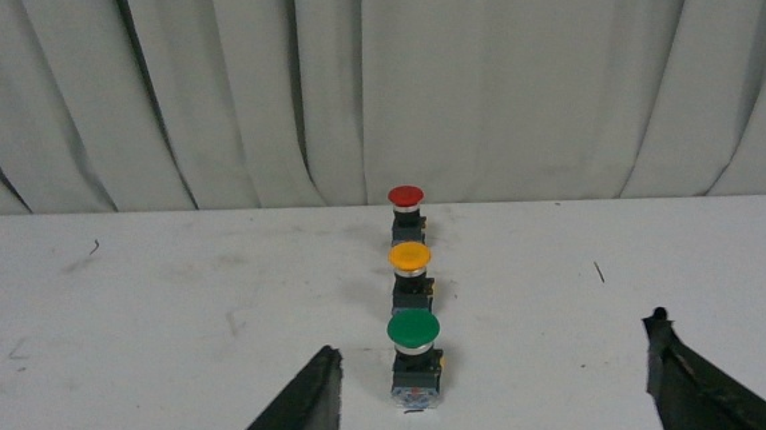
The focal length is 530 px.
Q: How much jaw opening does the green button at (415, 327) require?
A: 3.7 cm
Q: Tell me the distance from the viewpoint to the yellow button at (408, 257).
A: 45.9 cm
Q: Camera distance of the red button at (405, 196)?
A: 56.3 cm
